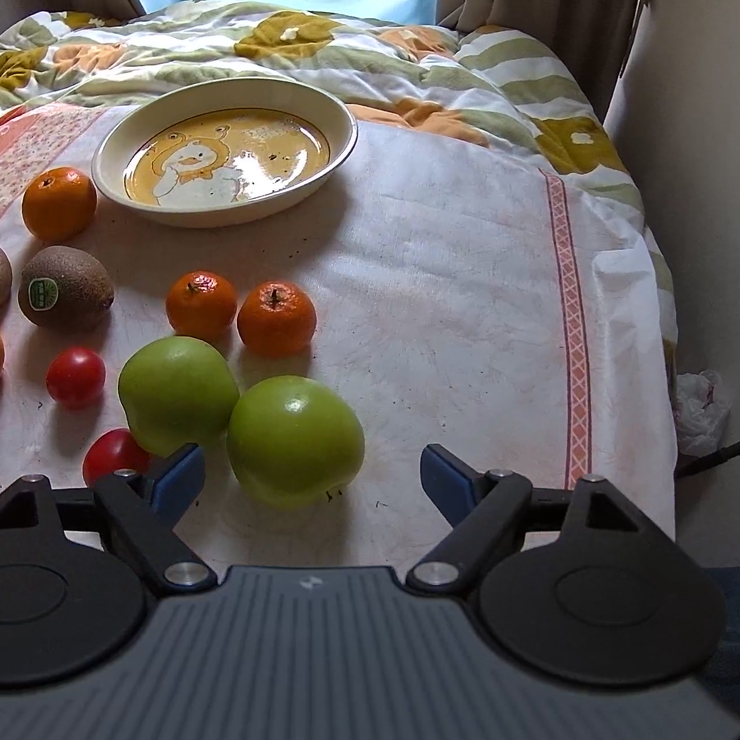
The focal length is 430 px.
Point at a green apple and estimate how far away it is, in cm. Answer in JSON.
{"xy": [295, 440], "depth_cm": 15.3}
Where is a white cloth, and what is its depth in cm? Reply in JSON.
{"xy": [428, 266], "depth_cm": 25.6}
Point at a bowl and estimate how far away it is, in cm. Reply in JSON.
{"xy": [222, 152], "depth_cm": 31.0}
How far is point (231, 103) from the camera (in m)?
0.342
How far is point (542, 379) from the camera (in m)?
0.215
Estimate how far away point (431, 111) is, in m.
0.677
